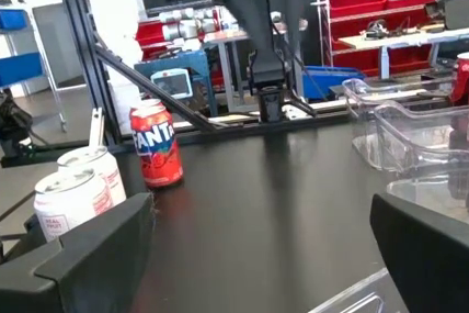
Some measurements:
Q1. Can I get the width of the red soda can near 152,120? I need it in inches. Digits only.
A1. 2.5

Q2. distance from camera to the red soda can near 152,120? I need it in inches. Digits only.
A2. 21.1

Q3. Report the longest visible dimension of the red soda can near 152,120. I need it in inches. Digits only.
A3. 4.9

